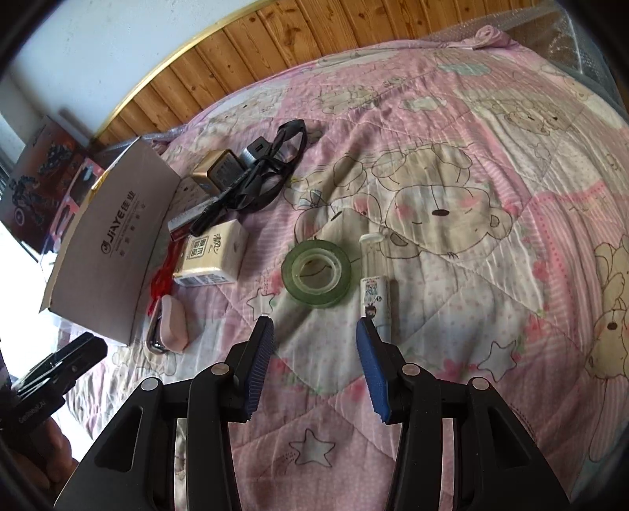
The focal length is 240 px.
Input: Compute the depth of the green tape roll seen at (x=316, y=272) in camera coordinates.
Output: 17.7 centimetres, roughly.
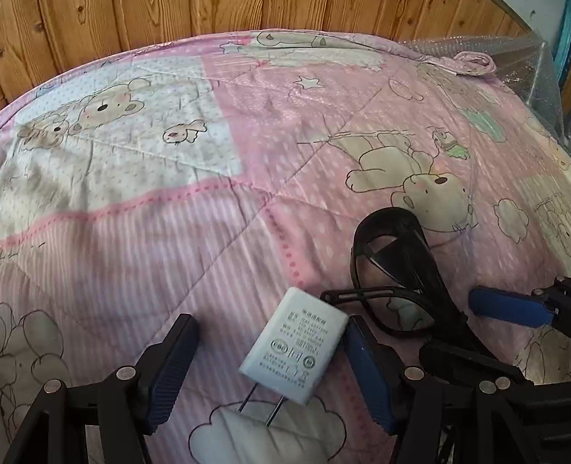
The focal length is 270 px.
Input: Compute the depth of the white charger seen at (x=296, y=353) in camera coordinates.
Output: 9.8 centimetres, roughly.
